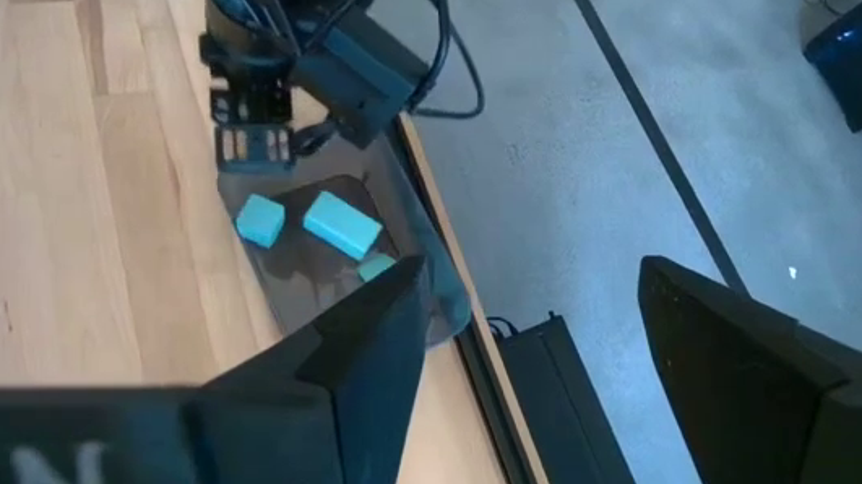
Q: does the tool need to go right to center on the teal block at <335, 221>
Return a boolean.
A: False
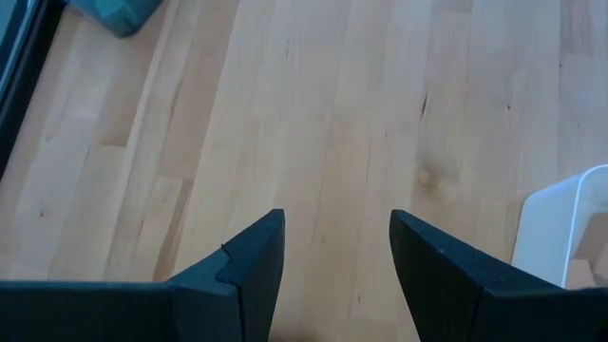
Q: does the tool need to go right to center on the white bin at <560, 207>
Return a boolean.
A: True
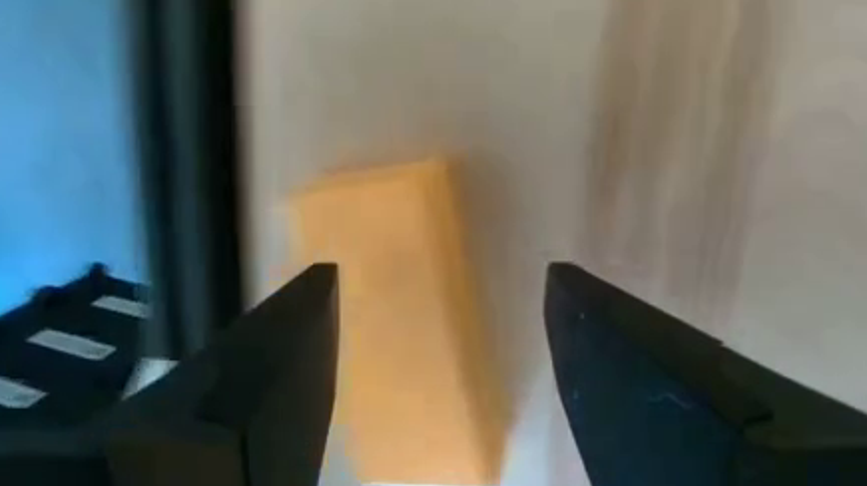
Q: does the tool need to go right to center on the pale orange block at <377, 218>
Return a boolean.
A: False
